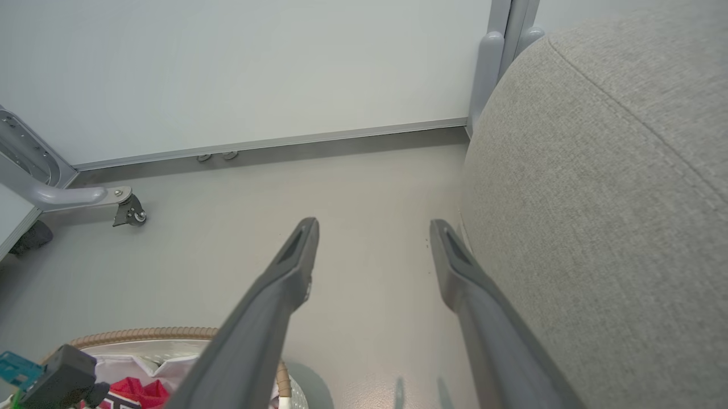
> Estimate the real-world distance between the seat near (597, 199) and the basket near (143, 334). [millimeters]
That's roughly 404 millimeters.
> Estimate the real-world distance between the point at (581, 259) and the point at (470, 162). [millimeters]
That's roughly 189 millimeters.
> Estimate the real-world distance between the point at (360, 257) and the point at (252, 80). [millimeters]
That's roughly 373 millimeters.
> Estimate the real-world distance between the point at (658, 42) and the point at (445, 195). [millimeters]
That's roughly 389 millimeters.
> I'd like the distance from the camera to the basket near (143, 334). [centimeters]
The depth is 28.2 centimeters.
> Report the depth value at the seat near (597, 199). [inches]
Approximately 5.8 inches.
